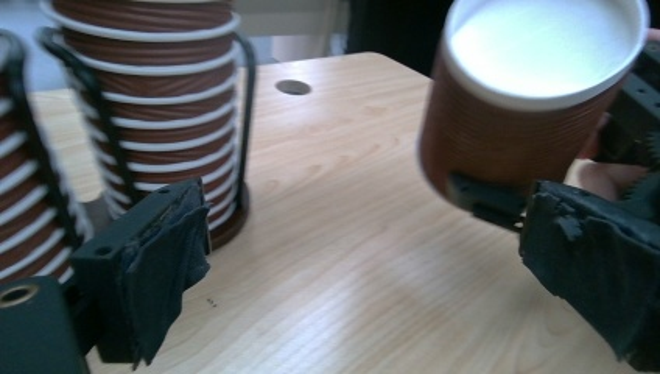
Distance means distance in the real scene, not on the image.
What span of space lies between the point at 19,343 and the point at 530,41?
0.175 meters

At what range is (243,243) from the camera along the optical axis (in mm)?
244

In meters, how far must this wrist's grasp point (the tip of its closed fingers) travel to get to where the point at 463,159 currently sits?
0.081

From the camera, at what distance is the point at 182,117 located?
0.174 meters

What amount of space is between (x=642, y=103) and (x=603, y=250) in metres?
0.141

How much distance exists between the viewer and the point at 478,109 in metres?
0.142

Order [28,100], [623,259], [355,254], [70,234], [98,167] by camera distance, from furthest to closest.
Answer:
[355,254] > [98,167] > [70,234] > [28,100] > [623,259]

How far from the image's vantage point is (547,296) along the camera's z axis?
24.6 cm

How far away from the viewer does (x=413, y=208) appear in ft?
0.999

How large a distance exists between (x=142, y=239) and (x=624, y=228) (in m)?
0.096

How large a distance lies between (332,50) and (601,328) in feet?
6.641

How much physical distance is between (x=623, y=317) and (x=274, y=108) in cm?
38.5

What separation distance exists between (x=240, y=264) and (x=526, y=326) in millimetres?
197

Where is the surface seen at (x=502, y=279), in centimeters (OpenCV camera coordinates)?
(12.9, 7.0, 25.3)

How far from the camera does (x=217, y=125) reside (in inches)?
7.60

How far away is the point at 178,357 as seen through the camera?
0.179m

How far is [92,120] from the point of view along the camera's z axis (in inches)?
6.86

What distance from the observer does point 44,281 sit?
0.060 metres

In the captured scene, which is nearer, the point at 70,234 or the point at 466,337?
the point at 70,234

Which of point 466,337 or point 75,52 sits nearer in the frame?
point 75,52

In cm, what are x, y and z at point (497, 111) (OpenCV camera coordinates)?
(6.8, -3.1, 13.7)

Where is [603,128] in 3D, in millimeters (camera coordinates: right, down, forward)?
(149, -32, 182)

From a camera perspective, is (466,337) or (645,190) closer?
(645,190)

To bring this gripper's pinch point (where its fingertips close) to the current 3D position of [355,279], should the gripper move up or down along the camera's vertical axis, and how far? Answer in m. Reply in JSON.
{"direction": "down", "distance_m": 0.057}

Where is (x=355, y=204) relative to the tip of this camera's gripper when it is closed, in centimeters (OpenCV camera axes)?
(1.3, 0.8, 18.3)

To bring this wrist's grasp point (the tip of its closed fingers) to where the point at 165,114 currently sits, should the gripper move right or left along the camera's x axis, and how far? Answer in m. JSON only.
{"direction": "left", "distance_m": 0.092}

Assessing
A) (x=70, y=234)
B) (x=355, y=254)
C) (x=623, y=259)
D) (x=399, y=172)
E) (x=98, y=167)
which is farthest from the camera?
(x=399, y=172)
